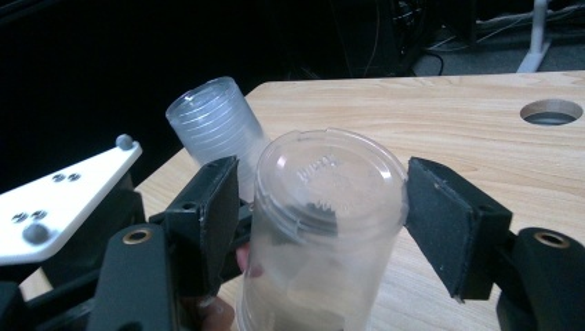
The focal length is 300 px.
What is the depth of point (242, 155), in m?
0.197
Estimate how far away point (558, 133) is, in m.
0.293
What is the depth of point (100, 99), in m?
0.993
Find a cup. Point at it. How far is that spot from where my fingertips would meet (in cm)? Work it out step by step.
Where the fingertips would meet: at (315, 182), depth ~ 11.2 cm
Cup: at (210, 115), depth ~ 18.4 cm
Ahead = object depth - fingertip depth = 18.4 - 11.2 = 7.2 cm
Right of the fingertips ~ -5.9 cm
Down from the fingertips ~ -3.7 cm
Distance = sqrt(ahead**2 + right**2 + down**2) = sqrt(7.2**2 + (-5.9)**2 + (-3.7)**2) = 10.0 cm
